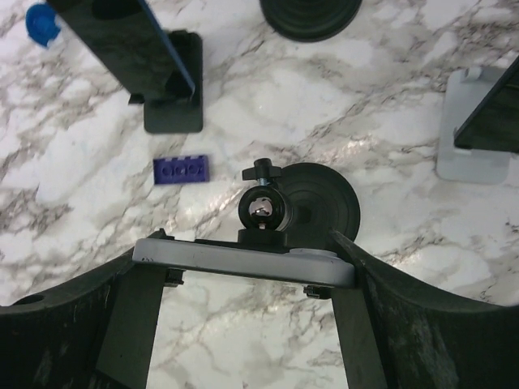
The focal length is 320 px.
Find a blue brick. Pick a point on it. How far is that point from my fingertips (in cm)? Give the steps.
Where the fingertips would meet: pixel (248, 238), depth ≈ 14.9 cm
Blue brick: pixel (177, 169), depth ≈ 36.7 cm
Ahead = object depth - fingertip depth = 36.7 - 14.9 = 21.8 cm
Right of the fingertips ≈ -9.1 cm
Down from the fingertips ≈ -5.0 cm
Straight-line distance = sqrt(ahead^2 + right^2 + down^2) = sqrt(21.8^2 + (-9.1)^2 + (-5.0)^2) = 24.1 cm
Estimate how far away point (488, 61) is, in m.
0.320
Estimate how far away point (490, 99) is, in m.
0.231
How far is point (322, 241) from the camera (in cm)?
34.0
